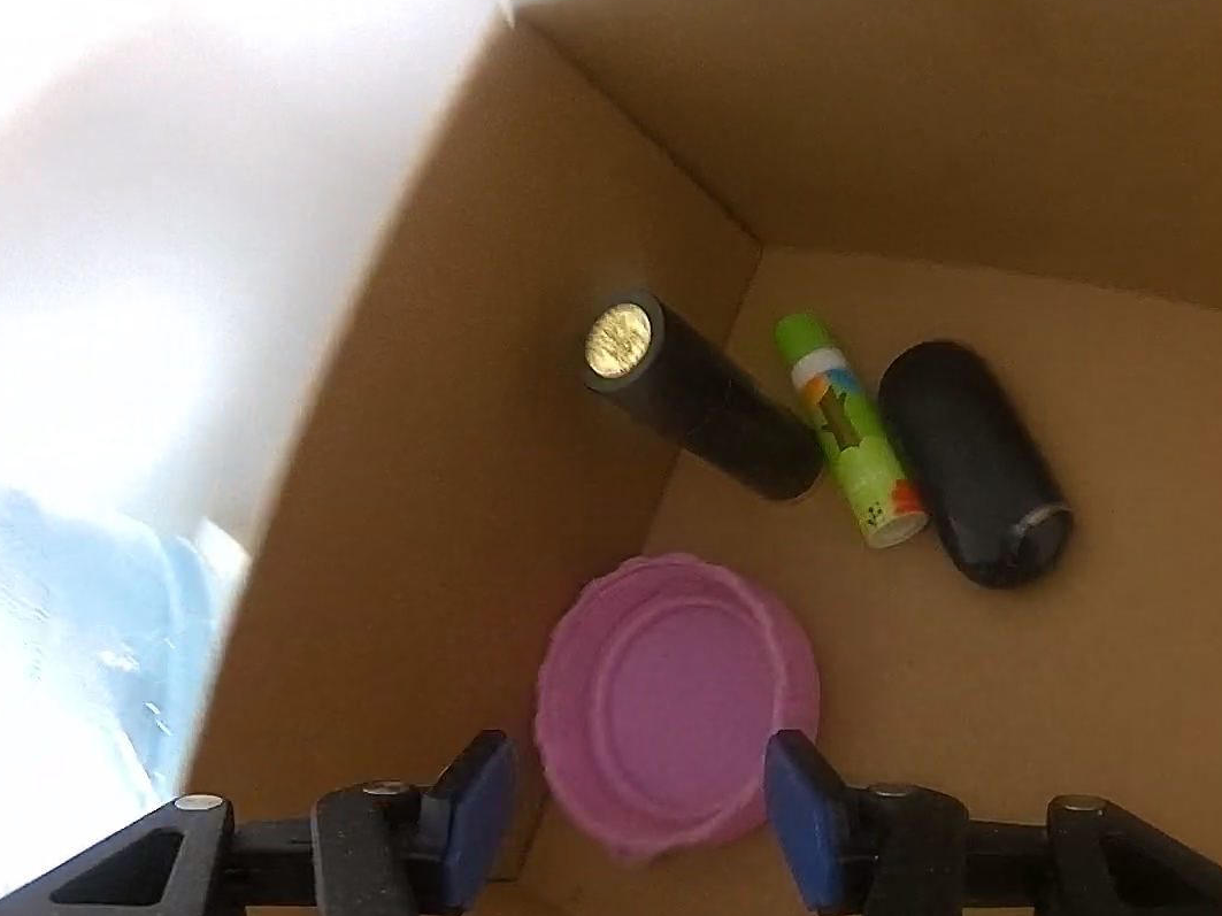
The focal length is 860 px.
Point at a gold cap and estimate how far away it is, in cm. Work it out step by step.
Pixel: (619, 341)
Edge pixels: (590, 368), (646, 312)
Size in the image = sqrt((646 - 590)^2 + (368 - 312)^2) = 79 px
Physical size ≈ 1.5 cm
Distance from the camera = focal length * physical size / size in the image = 860 * 1.5 / 79 = 16.3 cm
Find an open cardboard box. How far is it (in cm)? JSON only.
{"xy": [1167, 567], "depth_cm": 15.9}
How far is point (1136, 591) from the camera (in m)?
0.162
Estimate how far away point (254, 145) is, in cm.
61.1
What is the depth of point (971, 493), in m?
0.177
